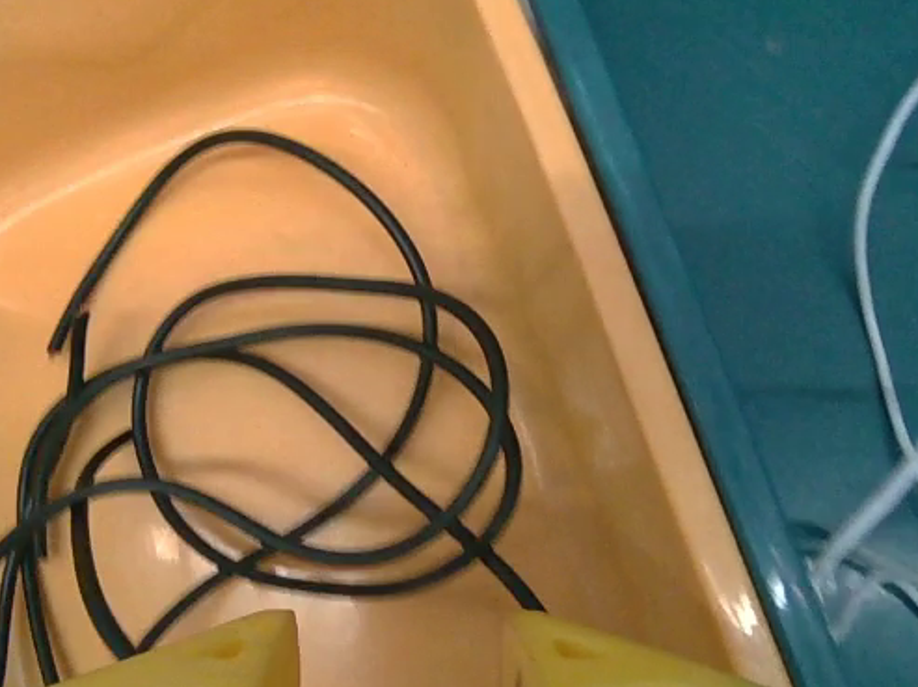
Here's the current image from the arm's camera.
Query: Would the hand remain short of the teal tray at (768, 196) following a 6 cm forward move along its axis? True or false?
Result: True
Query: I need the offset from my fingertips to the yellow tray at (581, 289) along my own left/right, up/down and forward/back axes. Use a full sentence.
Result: Seen from the gripper's frame, the fingertips reach the yellow tray at (581, 289) by moving 2.5 cm right, 3.9 cm up and 2.6 cm forward.
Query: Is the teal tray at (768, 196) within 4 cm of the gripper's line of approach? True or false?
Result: False
